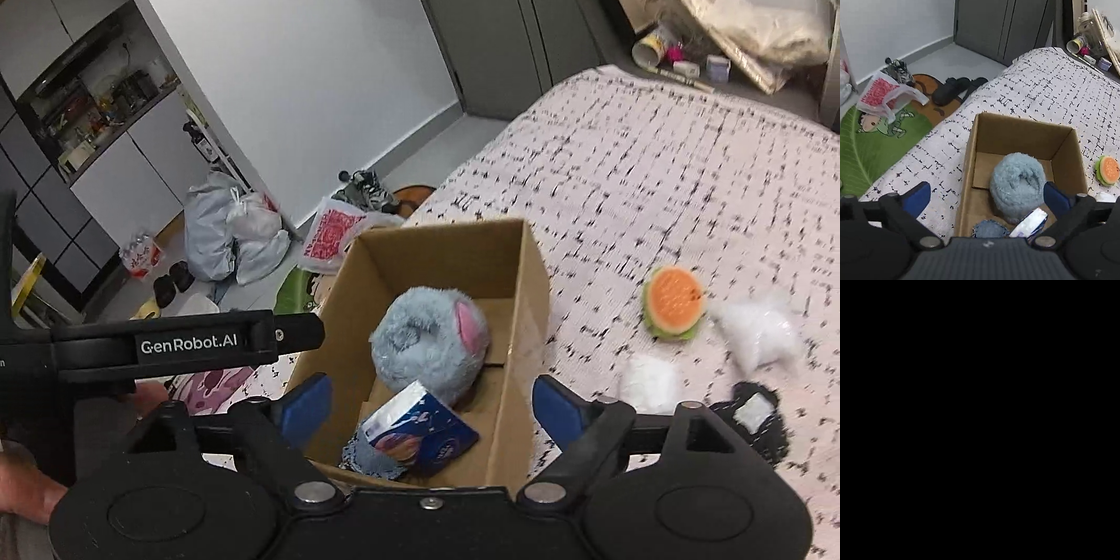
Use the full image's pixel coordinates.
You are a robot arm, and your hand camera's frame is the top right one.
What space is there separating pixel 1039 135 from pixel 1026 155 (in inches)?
2.10

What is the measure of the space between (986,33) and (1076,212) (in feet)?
4.991

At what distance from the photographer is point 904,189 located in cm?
29.3

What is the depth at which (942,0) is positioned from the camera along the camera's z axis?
3.861 feet

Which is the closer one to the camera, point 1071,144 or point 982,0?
point 1071,144

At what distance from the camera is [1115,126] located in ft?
1.422

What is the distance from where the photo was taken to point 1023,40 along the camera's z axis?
1203mm

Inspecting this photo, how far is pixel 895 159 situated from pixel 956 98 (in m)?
0.486

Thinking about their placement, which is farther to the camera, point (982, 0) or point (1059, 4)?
point (982, 0)

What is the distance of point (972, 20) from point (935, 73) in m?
0.532

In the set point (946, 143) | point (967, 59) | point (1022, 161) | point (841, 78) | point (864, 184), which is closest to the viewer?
point (1022, 161)

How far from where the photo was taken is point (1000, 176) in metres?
0.256

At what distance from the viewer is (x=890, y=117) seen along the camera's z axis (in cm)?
92.6

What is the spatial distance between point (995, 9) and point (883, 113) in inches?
40.05

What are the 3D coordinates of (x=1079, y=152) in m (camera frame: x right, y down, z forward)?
(0.142, 0.018, 0.257)

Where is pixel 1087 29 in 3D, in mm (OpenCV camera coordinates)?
(496, -518, 715)

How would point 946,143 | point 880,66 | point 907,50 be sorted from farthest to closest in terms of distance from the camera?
point 907,50 → point 880,66 → point 946,143

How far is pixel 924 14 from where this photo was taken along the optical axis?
1145 millimetres

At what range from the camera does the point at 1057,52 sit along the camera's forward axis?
24.81 inches

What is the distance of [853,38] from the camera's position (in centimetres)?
83.8

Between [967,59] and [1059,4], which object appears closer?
[1059,4]

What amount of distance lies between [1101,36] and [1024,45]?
64.9 centimetres

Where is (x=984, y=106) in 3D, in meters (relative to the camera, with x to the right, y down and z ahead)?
(0.010, -0.073, 0.419)
